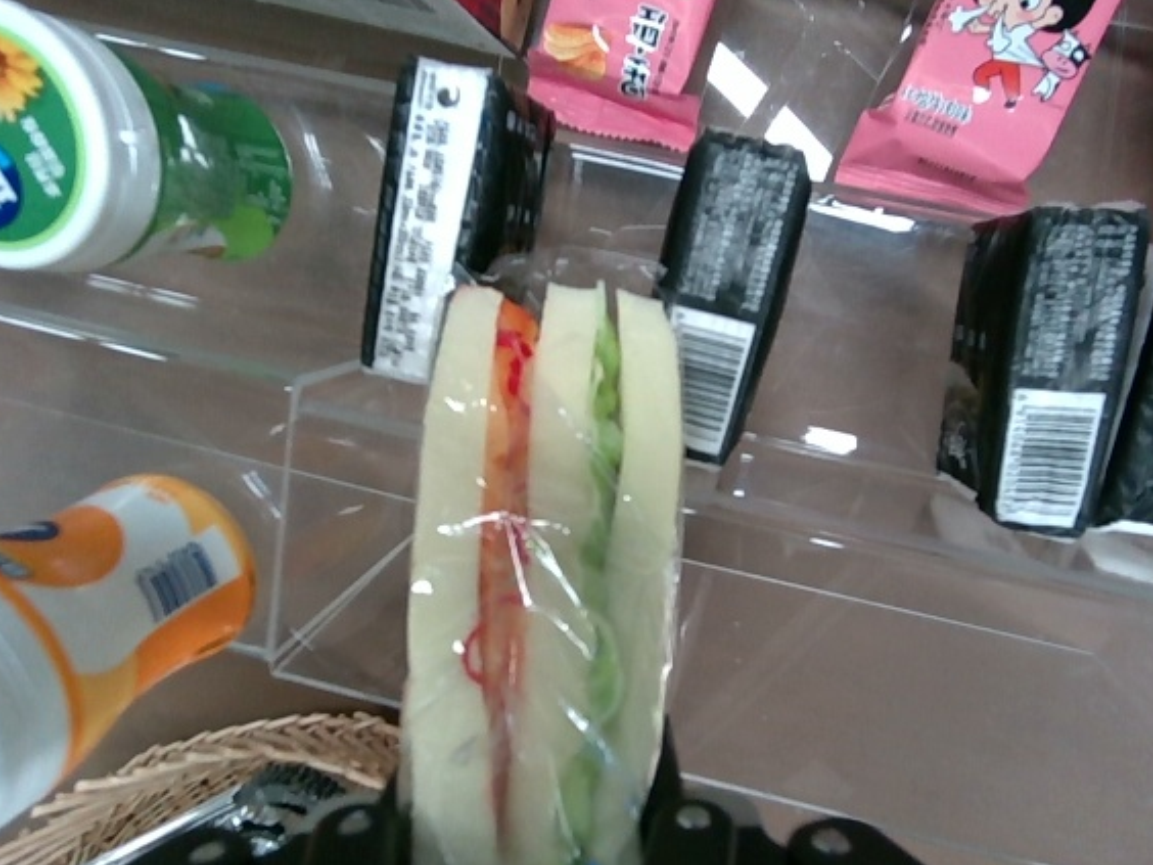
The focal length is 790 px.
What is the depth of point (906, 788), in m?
0.356
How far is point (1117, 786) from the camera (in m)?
0.342
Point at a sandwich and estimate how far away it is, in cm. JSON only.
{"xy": [542, 579], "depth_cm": 13.8}
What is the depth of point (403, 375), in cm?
19.7
